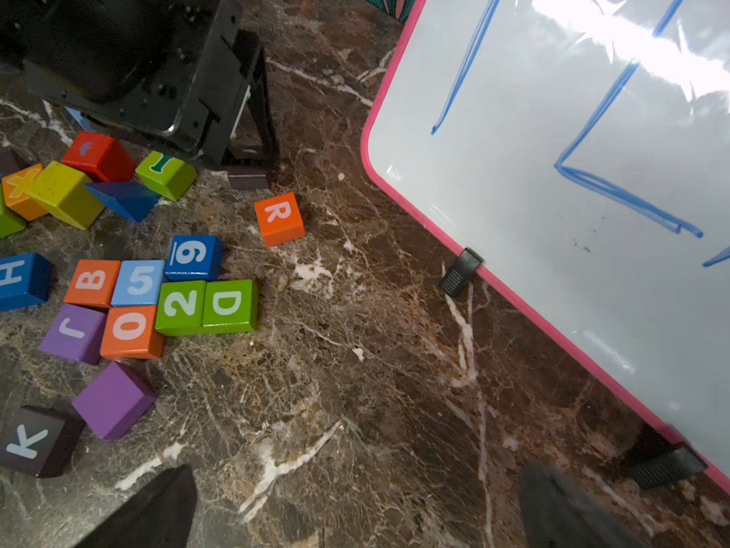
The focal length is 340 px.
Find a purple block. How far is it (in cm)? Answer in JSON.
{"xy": [113, 401], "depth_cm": 19.3}
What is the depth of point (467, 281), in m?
0.213
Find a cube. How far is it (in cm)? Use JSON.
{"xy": [17, 276], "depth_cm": 22.3}
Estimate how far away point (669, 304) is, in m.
0.163
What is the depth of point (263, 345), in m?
0.221
